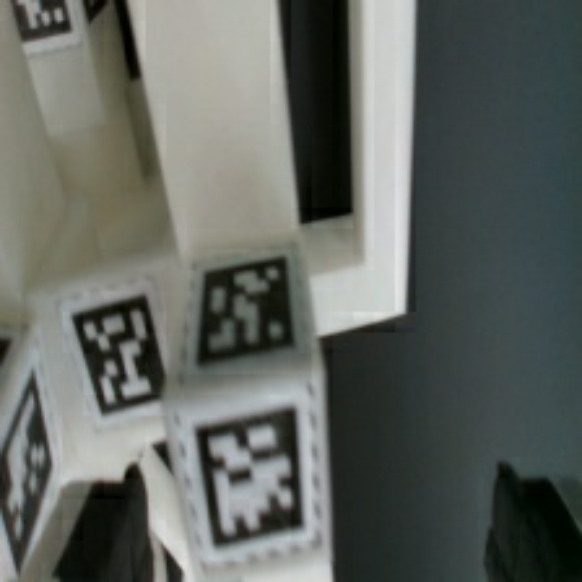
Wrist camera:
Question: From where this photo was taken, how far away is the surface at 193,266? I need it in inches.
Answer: 3.9

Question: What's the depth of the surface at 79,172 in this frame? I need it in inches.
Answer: 6.4

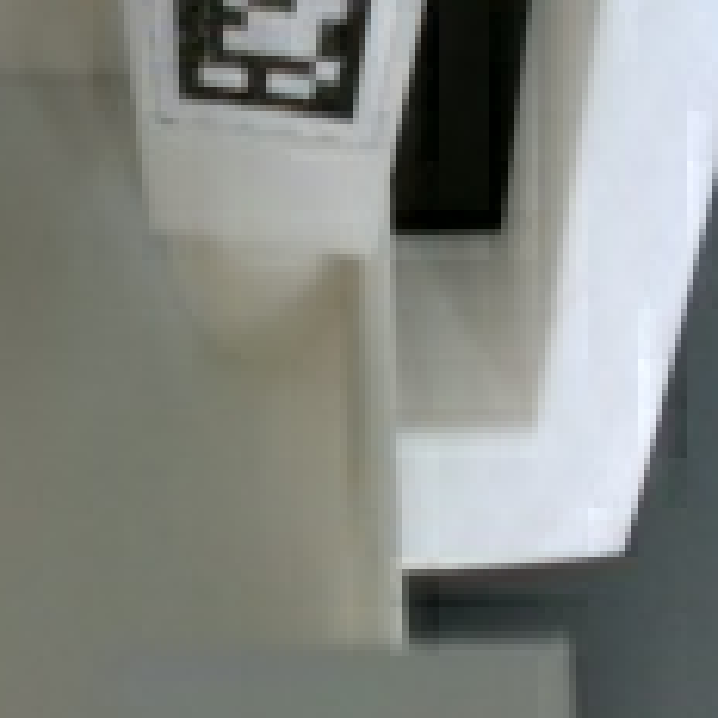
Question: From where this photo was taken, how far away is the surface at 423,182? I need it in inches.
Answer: 6.9

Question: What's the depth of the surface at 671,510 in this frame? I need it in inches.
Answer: 8.5

